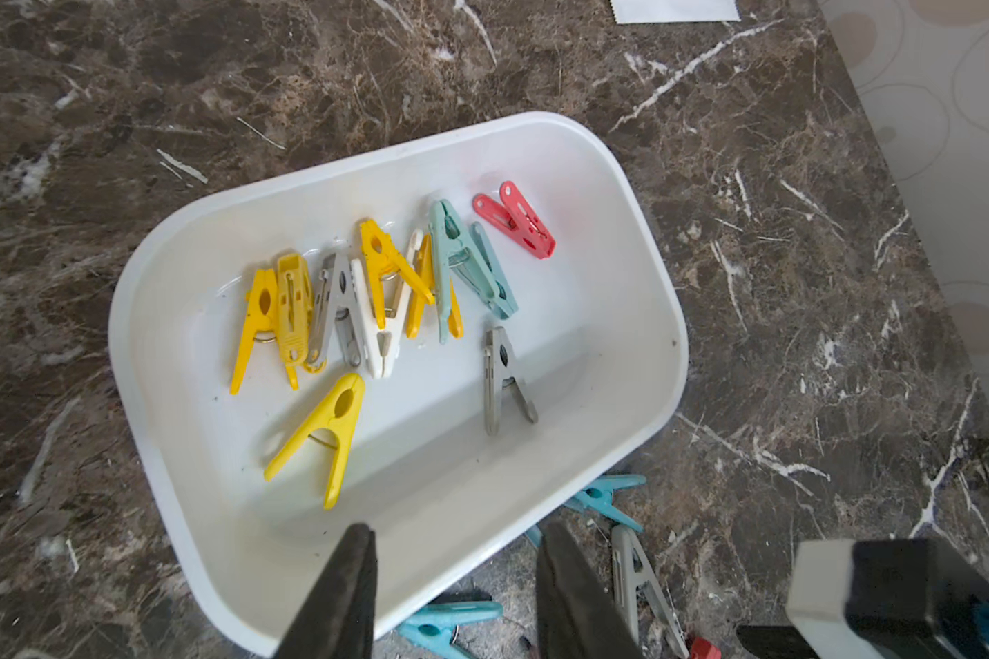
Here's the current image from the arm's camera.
If a gradient fades the image to black at its bottom edge, which of the grey clothespin at pixel 500,360 or the teal clothespin at pixel 431,628 would be dimmed more? The teal clothespin.
To line the grey clothespin at pixel 500,360 up horizontally with the yellow clothespin at pixel 334,415 in the image, which way should it not slide, right or left? Right.
Suppose I mirror this picture across its horizontal axis. Would the yellow clothespin at pixel 334,415 then appear on the right or left? Left.
